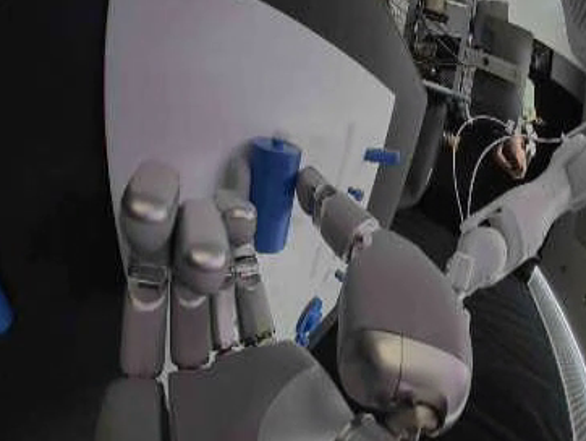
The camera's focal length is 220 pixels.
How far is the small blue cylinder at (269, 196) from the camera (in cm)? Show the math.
True size ~ 3.0 cm
Opposite edges: (250, 196), (293, 196)
Size in the image = 293 - 250 = 43 px
Distance = focal length * true size / size in the image = 220 * 3.0 / 43 = 15.3 cm
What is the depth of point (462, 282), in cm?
27.2
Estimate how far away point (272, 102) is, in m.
0.14
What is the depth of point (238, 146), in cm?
13.6
